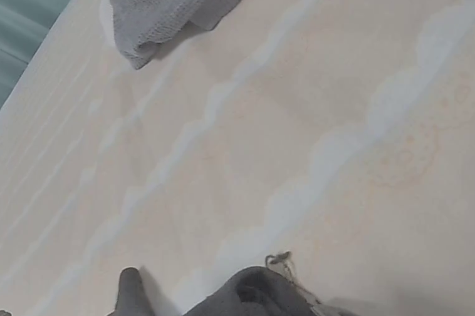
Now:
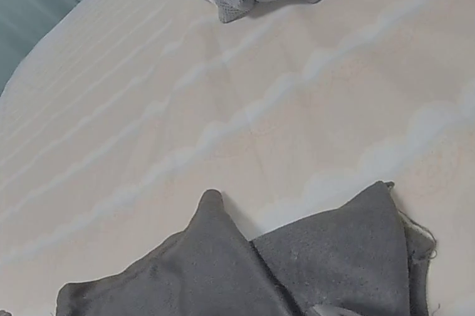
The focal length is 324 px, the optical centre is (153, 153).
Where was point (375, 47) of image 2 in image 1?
[269, 70]
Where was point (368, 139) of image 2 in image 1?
[271, 188]
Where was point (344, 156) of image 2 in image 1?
[248, 212]
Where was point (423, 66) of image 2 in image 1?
[322, 81]
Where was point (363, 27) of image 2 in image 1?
[257, 49]
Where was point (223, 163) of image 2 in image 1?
[143, 232]
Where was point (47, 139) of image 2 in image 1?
[10, 218]
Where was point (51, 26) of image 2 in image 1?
[11, 90]
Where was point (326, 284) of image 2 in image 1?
out of view
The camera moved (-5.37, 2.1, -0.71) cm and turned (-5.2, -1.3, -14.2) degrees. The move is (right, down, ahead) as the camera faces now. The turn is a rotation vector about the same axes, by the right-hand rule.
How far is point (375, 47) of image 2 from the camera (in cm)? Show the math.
In image 1: (269, 70)
Lens distortion: too large to triangulate
Depth by eye ≈ 15.8 cm
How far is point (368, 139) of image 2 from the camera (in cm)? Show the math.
In image 1: (271, 188)
Lens distortion: too large to triangulate
Depth by eye ≈ 13.6 cm
